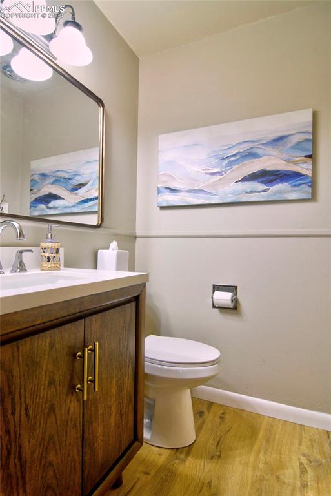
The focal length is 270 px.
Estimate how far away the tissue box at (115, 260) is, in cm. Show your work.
Endpoints: (97, 260), (128, 260)
True span ≈ 17.8 cm
Span in the image = 128 − 97 = 31 px
Depth = focal length × true span / span in the image = 270 × 17.8 / 31 = 155.0 cm
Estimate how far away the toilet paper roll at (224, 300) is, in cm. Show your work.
Endpoints: (212, 298), (236, 298)
True span ≈ 14.6 cm
Span in the image = 236 − 212 = 24 px
Depth = focal length × true span / span in the image = 270 × 14.6 / 24 = 164.2 cm
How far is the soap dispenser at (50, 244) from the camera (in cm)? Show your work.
Endpoints: (50, 224), (50, 270)
True span ≈ 19.4 cm
Span in the image = 270 − 224 = 46 px
Depth = focal length × true span / span in the image = 270 × 19.4 / 46 = 113.9 cm
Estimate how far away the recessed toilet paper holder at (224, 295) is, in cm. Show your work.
Endpoints: (211, 297), (237, 297)
True span ≈ 16.6 cm
Span in the image = 237 − 211 = 26 px
Depth = focal length × true span / span in the image = 270 × 16.6 / 26 = 172.4 cm
